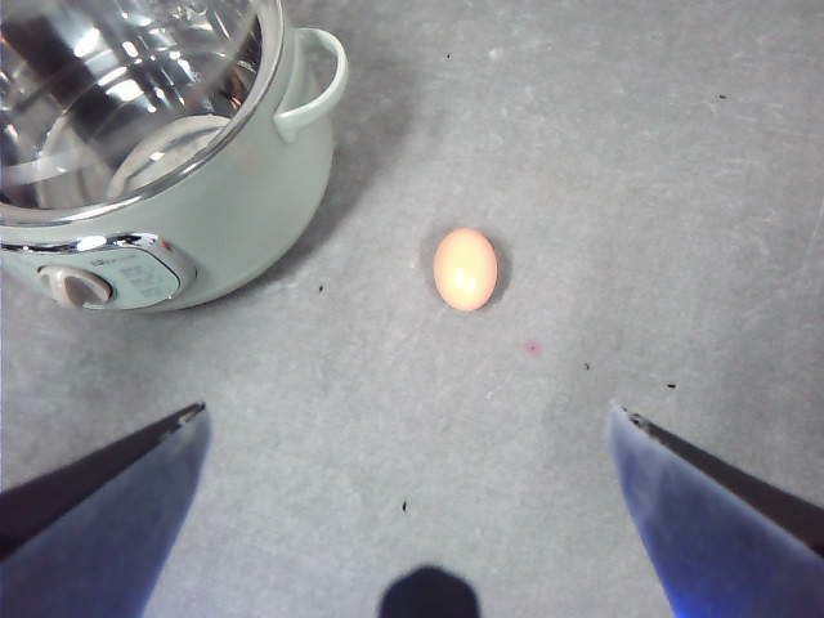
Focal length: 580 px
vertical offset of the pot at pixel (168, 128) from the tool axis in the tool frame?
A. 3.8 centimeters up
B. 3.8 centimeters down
A
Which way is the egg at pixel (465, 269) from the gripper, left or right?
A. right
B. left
A
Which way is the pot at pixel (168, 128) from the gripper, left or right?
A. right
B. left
B
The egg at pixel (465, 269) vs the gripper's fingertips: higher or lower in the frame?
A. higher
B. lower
A
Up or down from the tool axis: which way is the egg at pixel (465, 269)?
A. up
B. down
B
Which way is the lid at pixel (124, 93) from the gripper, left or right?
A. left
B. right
A
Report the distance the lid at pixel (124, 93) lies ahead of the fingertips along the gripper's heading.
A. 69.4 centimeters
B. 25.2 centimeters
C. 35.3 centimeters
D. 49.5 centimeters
C
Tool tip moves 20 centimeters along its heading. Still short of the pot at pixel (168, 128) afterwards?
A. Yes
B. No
A
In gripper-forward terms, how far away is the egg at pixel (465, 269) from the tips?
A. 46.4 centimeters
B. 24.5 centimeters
B
